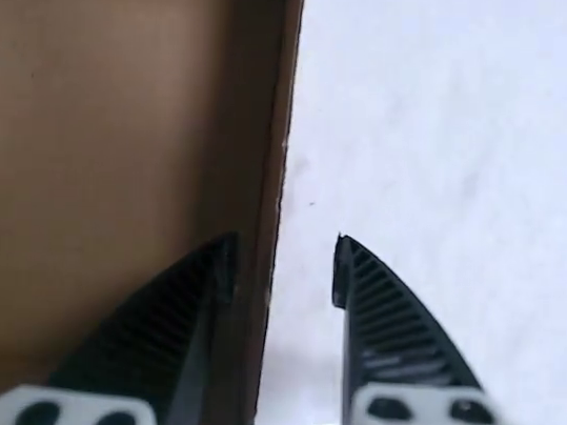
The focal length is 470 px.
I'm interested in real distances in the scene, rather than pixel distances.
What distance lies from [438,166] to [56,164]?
14.1cm

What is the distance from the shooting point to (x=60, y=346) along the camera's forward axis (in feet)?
0.53

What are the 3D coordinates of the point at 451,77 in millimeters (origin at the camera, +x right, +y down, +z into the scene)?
(66, -53, 186)

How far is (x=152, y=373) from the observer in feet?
0.29

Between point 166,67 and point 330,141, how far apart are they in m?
0.07

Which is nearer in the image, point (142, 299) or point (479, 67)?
point (142, 299)

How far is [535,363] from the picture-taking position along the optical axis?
0.18 metres

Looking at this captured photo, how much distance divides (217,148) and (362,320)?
92 millimetres

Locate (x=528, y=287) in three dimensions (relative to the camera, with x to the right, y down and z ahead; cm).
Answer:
(9.3, 2.9, 18.4)

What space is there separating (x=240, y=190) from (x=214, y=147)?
0.061 ft

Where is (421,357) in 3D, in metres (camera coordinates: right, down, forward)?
(0.027, 0.028, 0.094)

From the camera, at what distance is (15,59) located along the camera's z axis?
0.17 m

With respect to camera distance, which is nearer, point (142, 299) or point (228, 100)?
point (142, 299)

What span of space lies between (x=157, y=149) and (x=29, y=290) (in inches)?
2.57

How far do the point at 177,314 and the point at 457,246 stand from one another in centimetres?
11.8

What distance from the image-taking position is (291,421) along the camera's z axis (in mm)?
172

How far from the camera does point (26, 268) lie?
0.16 metres

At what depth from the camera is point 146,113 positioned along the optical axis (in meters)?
0.17

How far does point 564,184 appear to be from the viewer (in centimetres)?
18.7

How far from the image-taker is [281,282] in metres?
0.17
